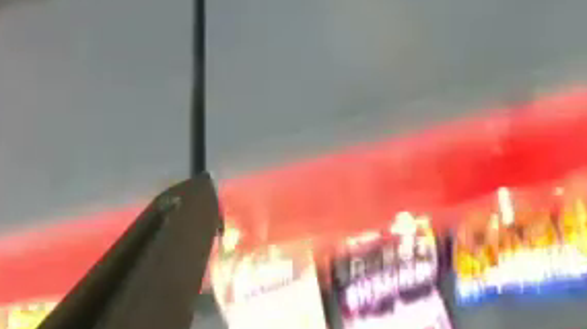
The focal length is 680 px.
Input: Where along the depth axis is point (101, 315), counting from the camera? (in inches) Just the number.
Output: 3.7
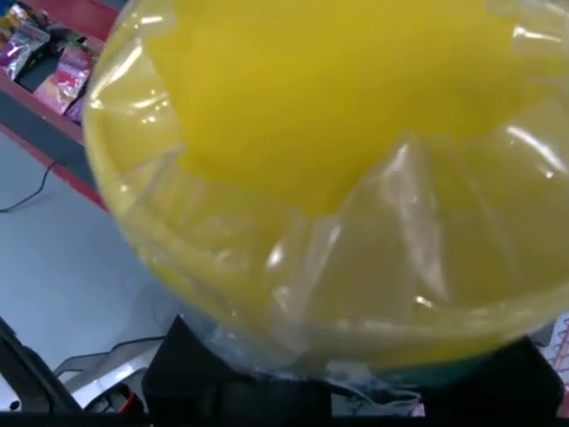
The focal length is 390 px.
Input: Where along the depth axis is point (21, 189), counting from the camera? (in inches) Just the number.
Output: 56.1
